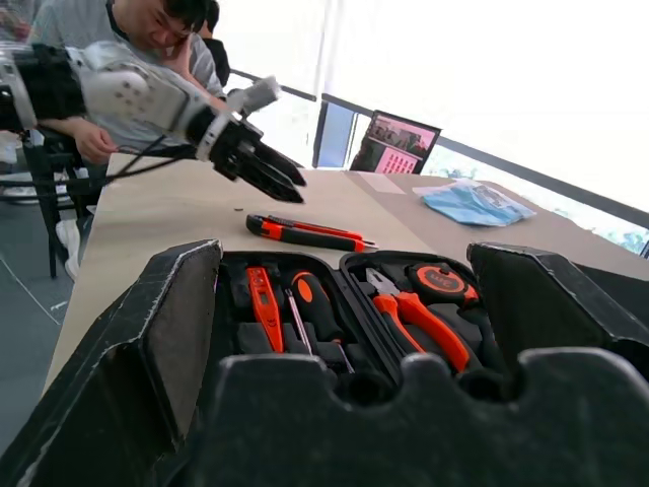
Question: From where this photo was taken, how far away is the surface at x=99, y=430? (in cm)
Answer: Close to 5.5 cm.

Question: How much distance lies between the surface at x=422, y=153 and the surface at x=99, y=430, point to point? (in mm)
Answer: They're about 1089 mm apart.

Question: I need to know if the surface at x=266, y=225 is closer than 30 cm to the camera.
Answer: no

